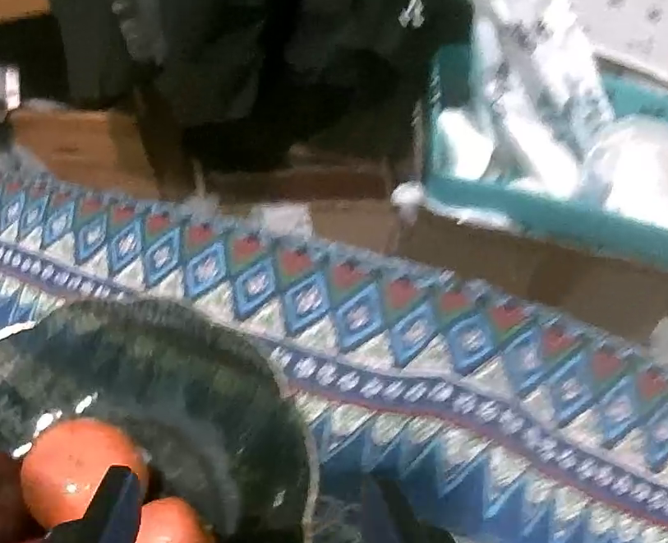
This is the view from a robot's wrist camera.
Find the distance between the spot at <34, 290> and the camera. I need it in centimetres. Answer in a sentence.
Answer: Measured from the camera, the spot at <34, 290> is 34.6 centimetres away.
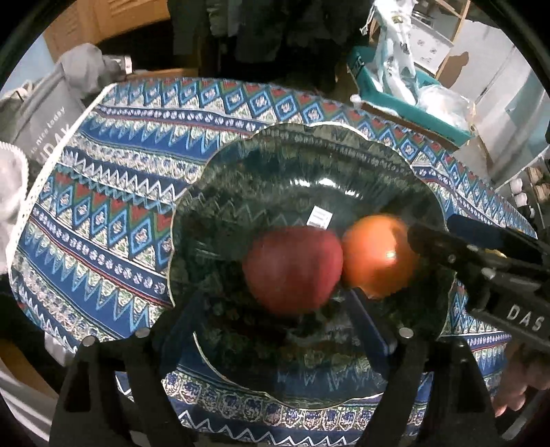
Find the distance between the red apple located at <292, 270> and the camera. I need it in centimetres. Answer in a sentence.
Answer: Measured from the camera, the red apple located at <292, 270> is 12.7 centimetres away.
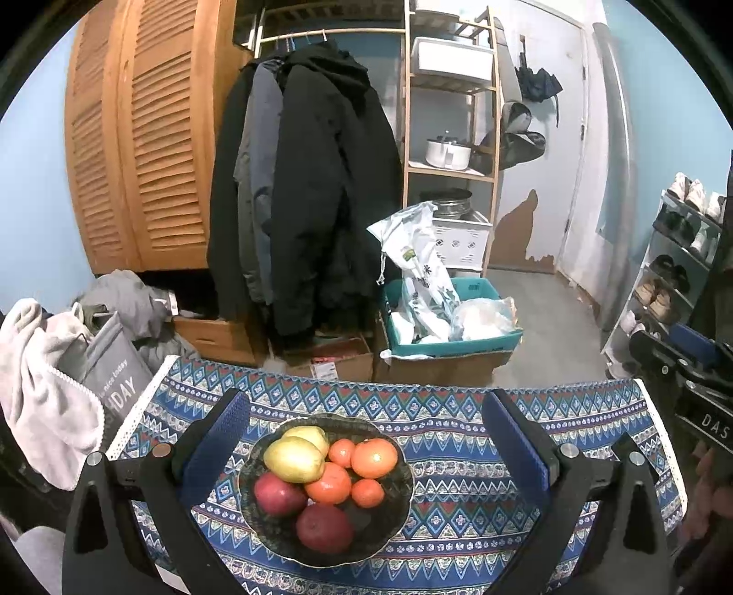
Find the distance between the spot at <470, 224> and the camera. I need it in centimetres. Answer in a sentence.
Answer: Measured from the camera, the spot at <470, 224> is 80.1 centimetres away.
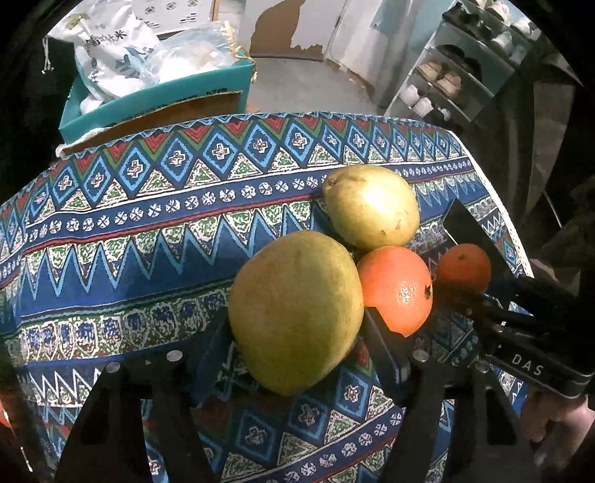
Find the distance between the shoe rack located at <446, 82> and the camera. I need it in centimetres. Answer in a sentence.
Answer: Measured from the camera, the shoe rack located at <446, 82> is 58.2 centimetres away.
